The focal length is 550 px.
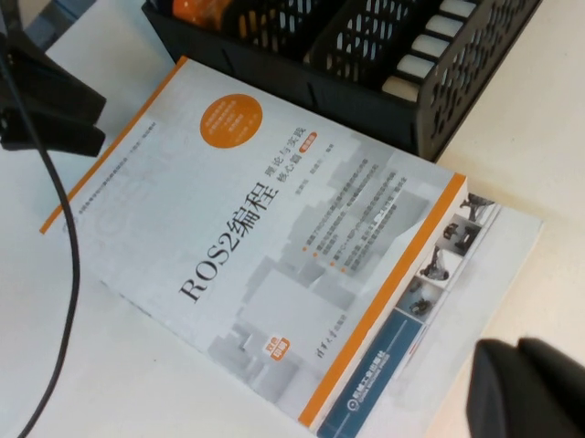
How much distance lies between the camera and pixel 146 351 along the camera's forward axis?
1.333 feet

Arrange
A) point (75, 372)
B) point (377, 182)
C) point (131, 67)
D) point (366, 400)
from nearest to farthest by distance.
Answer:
1. point (366, 400)
2. point (377, 182)
3. point (75, 372)
4. point (131, 67)

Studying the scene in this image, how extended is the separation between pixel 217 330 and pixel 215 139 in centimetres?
15.2

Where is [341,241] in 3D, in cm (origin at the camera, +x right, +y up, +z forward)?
(3.5, -0.5, 35.7)

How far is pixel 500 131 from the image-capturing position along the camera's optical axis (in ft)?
1.387

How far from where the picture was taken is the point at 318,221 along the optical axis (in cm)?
36.7

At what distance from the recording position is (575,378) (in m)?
0.090

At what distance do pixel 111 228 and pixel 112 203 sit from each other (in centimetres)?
2.1

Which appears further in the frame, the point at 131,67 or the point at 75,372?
the point at 131,67

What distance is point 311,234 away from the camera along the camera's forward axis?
36.4cm

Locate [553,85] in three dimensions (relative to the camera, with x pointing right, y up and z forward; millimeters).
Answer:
(207, 116, 431)

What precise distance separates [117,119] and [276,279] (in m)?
0.263

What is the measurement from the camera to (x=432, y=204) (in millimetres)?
354

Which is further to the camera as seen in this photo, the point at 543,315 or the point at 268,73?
the point at 268,73

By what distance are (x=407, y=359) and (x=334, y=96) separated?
0.183 metres

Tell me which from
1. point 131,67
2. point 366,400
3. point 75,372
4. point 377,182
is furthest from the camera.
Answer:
point 131,67

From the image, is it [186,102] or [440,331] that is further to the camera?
[186,102]

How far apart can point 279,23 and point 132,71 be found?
153 millimetres

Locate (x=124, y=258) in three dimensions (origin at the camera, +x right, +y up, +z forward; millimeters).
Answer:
(-117, -18, 396)

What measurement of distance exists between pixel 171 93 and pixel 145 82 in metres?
0.094

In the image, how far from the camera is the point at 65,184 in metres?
0.497

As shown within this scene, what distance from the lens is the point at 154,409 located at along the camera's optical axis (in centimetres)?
38.6

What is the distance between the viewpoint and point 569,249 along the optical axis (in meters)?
0.371
